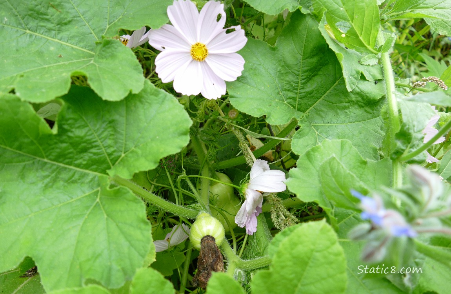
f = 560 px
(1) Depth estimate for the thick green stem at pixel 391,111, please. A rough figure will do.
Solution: 16 inches
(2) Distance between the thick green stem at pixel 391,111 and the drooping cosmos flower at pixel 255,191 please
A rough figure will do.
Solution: 5 inches
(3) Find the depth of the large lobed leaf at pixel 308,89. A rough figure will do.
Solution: 17 inches
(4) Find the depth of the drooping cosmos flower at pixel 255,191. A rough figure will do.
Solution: 17 inches
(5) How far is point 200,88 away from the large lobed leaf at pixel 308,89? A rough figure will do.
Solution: 3 inches
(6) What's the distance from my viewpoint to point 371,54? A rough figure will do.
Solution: 17 inches
